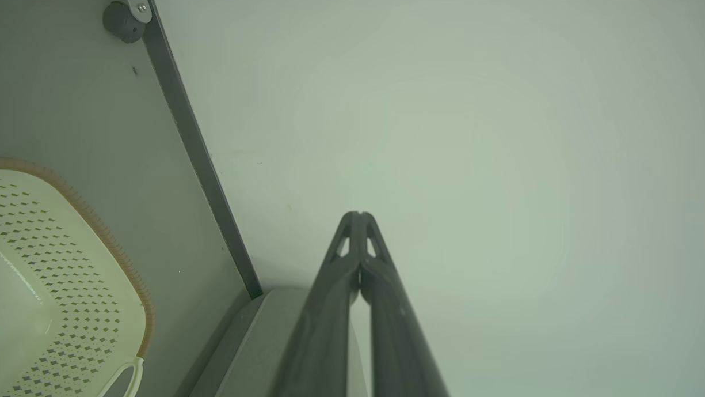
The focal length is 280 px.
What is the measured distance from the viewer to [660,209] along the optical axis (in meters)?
0.560

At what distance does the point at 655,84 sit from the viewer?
46.9 cm

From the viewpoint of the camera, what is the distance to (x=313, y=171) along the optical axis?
25.84 inches

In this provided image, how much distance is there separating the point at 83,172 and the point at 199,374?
1.692 feet

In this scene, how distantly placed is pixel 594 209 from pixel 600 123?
0.621 ft

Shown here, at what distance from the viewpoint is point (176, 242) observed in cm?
62.3

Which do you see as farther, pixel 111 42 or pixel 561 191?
pixel 561 191

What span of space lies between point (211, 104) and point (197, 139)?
93 mm

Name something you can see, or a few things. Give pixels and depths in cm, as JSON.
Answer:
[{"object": "basket", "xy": [55, 279], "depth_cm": 36.8}]

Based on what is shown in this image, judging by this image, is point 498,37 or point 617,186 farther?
point 617,186

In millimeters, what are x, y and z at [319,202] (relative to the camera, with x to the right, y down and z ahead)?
(-82, 10, 692)

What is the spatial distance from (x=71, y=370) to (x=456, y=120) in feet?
2.393

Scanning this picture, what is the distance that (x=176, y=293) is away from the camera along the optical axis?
605mm

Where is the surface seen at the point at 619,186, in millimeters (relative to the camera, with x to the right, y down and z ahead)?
(556, -26, 555)

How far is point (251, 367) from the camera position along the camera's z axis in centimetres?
59.1

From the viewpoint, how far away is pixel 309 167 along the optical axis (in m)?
0.653

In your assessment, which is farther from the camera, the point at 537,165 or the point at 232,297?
the point at 232,297

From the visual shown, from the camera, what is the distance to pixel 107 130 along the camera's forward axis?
19.10 inches
